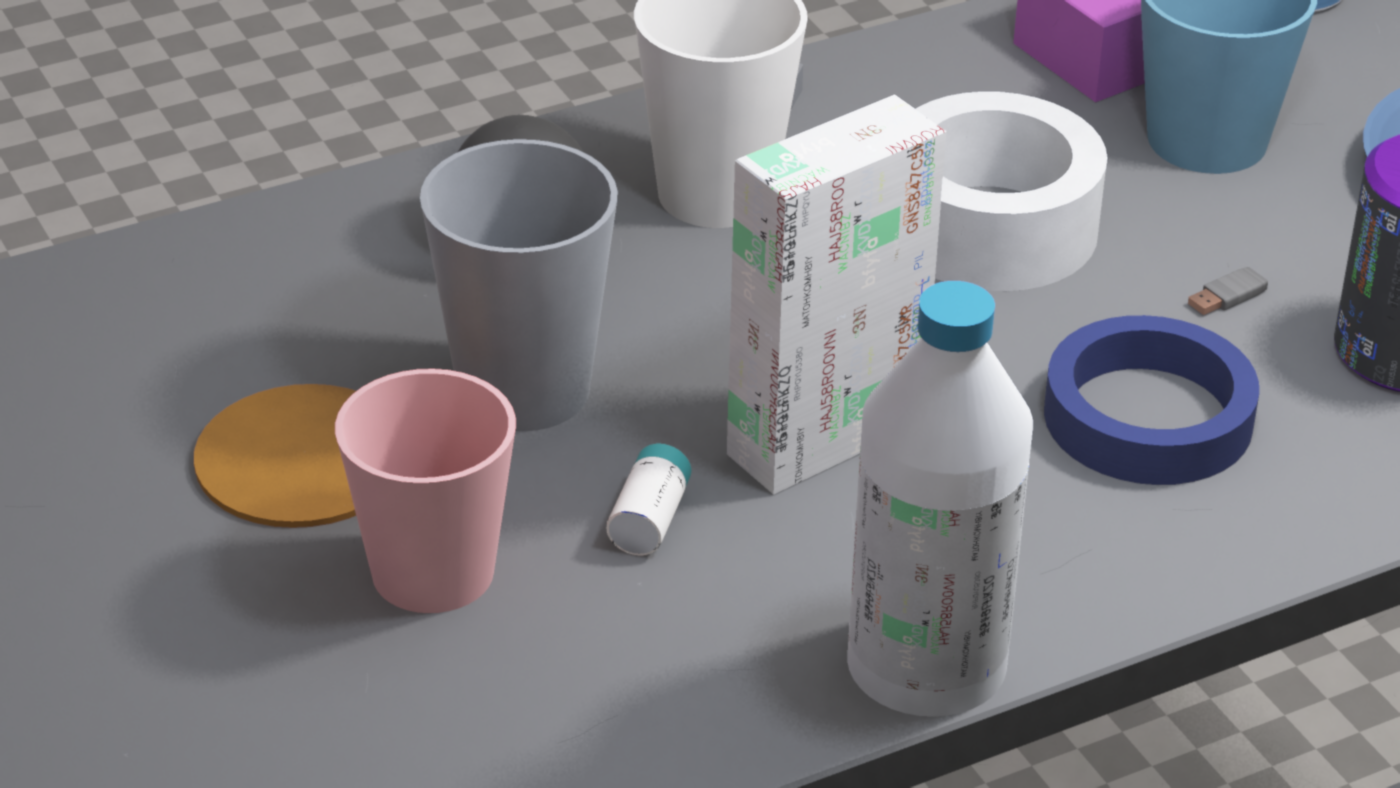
**Question:** Check if the block at [1085, 42] is closer to camera than the cup at [435, 518].
**Answer:** Nope

**Question:** The cup at [435, 518] from point [258, 700], distance in metres?
**Answer:** 0.11 m

**Question:** What's the camera's distance to the coaster at [277, 457] in metres?
**Answer:** 1.45 m

**Question:** how far away is point [258, 700] from the camera in this shot
[metres]
**Answer:** 1.33 m

**Question:** Point [167, 172] or point [445, 540]: which one is nearer the camera?
**Answer:** Point [445, 540]

**Question:** Looking at this photo, what's the depth of point [493, 620] in metres?
**Answer:** 1.37 m

**Question:** How far is point [398, 380] from me, looking through this camera in metres?
**Answer:** 1.36 m

